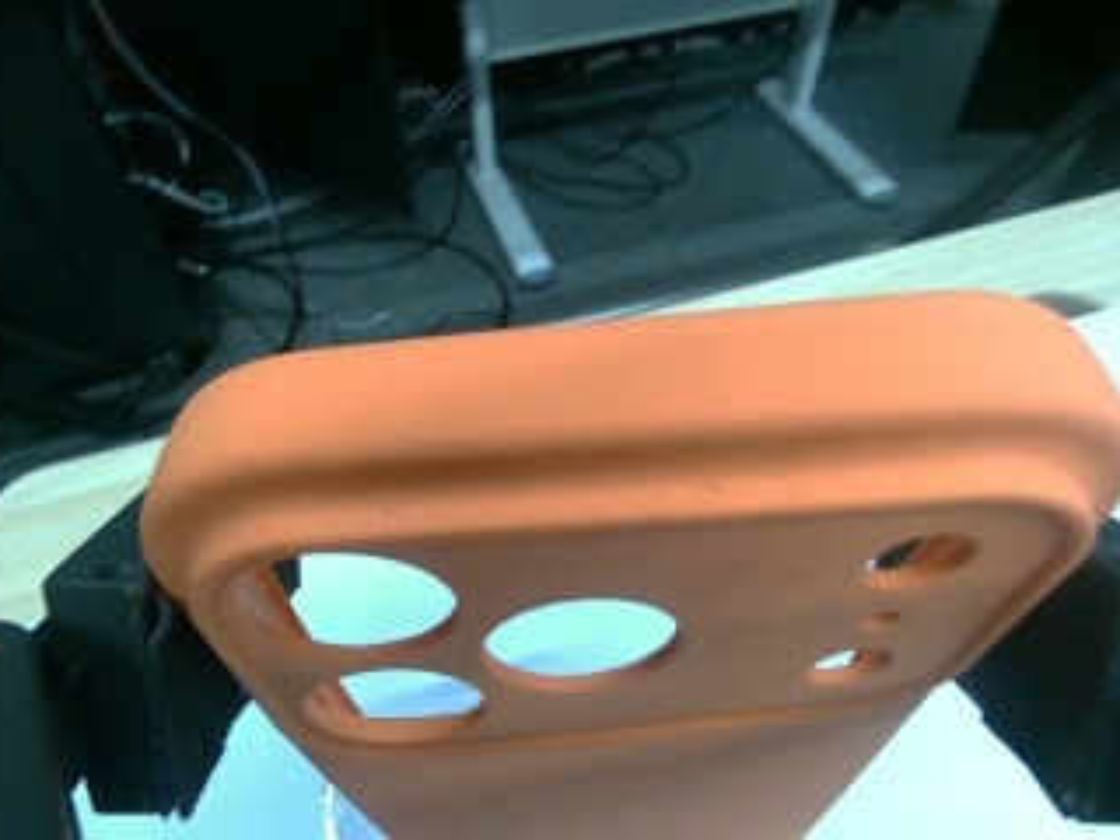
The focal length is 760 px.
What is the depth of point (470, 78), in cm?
146.9
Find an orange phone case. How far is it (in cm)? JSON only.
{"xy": [656, 526], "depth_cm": 5.6}
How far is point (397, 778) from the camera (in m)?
0.09
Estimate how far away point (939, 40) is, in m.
1.91
